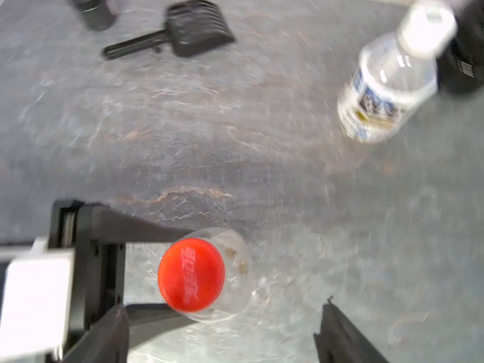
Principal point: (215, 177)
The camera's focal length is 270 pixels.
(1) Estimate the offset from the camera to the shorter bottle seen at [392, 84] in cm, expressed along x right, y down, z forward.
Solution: [14.1, -6.7, 22.1]
